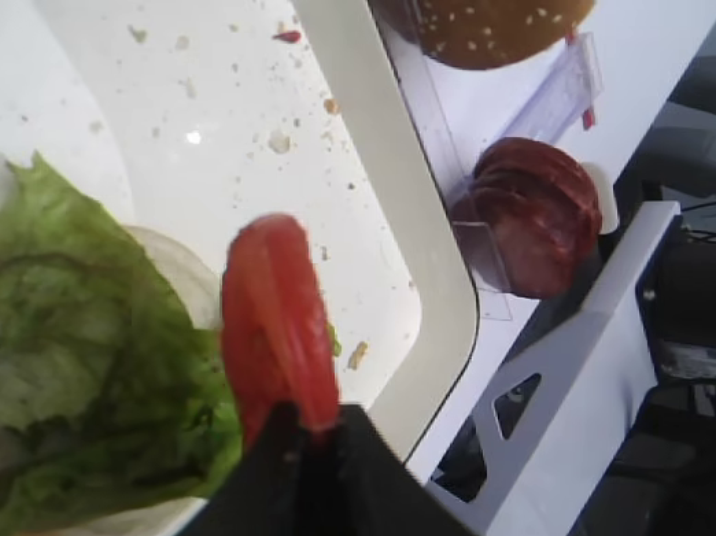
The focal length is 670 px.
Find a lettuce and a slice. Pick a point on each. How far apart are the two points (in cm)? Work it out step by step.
Lettuce: at (67, 372), depth ≈ 15.5 cm
Slice: at (275, 331), depth ≈ 11.2 cm
Gap in the image plane ≈ 5.1 cm
Depth gap = 15.5 - 11.2 = 4.3 cm
Total distance = sqrt(gap in the image plane^2 + depth gap^2) = sqrt(5.1^2 + 4.3^2) = 6.7 cm
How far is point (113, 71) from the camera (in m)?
0.19
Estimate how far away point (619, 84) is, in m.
0.43
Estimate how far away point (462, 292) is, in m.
0.29
